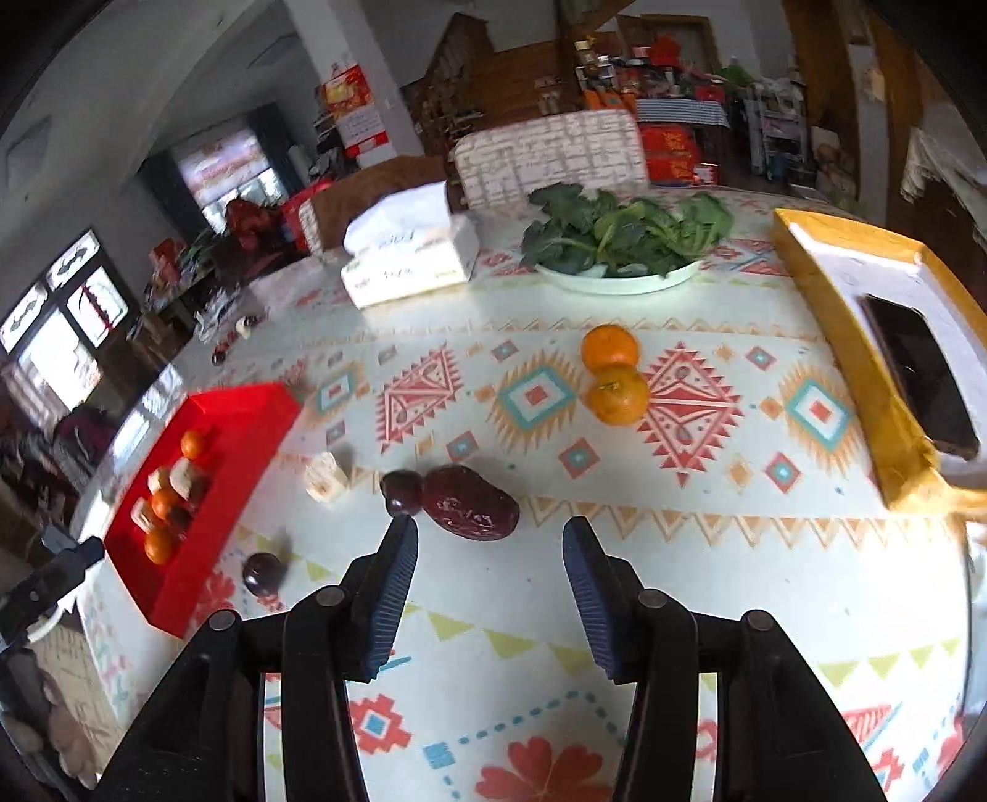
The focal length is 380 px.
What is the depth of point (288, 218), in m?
2.292
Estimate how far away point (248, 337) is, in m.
0.528
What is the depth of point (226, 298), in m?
0.784
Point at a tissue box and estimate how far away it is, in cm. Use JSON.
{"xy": [378, 274], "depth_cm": 37.1}
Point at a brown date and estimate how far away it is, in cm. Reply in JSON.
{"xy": [461, 500], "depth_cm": 17.1}
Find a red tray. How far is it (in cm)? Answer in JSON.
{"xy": [258, 424], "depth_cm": 27.1}
